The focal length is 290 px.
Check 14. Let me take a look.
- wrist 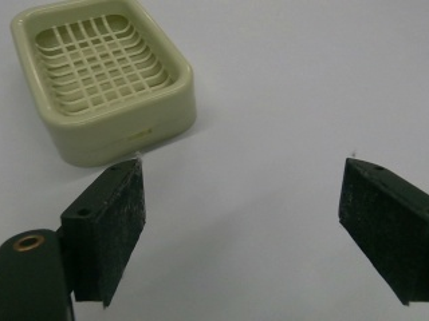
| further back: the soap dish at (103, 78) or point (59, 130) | The soap dish at (103, 78) |
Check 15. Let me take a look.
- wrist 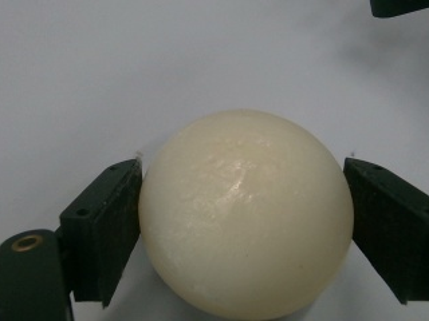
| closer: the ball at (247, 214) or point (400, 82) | The ball at (247, 214) |
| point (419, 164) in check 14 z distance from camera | 17.6 centimeters |
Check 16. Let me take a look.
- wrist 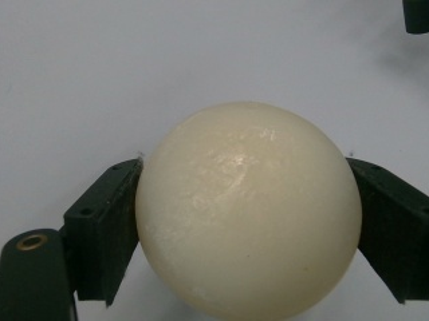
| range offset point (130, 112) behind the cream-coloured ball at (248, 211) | 11.4 centimeters |
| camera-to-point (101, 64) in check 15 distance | 15.2 centimeters |
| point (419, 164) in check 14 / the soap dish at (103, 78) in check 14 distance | 20.2 centimeters |
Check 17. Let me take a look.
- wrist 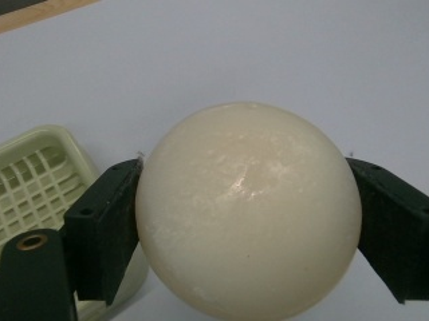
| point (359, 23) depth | 30.6 centimeters |
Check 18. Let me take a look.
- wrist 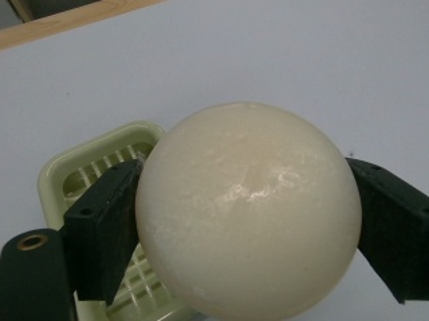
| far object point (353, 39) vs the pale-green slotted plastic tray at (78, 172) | Point (353, 39) |
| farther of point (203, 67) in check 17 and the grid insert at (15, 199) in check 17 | Point (203, 67) in check 17 |
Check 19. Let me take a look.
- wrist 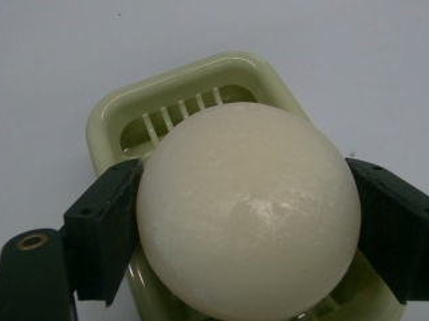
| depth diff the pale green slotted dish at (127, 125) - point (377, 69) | -3.7 centimeters |
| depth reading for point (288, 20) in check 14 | 26.5 centimeters |
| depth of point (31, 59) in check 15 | 15.2 centimeters |
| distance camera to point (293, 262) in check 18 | 6.8 centimeters |
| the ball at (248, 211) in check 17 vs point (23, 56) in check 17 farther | Point (23, 56) in check 17 |
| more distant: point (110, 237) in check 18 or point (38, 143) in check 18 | Point (38, 143) in check 18 |
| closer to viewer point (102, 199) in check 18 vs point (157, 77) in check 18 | Point (102, 199) in check 18 |
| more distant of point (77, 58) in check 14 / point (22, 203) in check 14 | Point (77, 58) in check 14 |
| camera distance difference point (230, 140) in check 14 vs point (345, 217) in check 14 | 8.5 centimeters |
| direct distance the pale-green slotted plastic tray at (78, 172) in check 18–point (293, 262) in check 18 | 16.3 centimeters |
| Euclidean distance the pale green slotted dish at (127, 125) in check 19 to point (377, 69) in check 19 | 14.1 centimeters |
